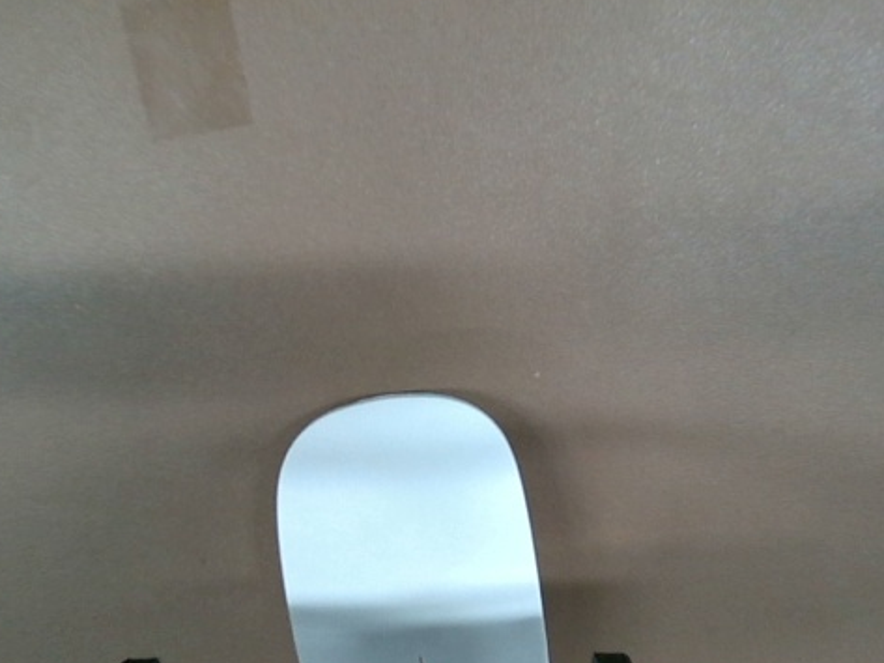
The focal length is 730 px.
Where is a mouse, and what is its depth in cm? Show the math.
Location: (402, 505)
Edges: (290, 621), (538, 588)
Apparent size = √((538 − 290)² + (621 − 588)²) = 250 px
Actual size ≈ 5.8 cm
Depth = focal length × actual size ÷ apparent size = 730 × 5.8 ÷ 250 = 16.9 cm
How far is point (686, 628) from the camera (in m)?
0.186
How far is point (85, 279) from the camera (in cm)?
16.9
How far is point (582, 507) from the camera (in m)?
0.180
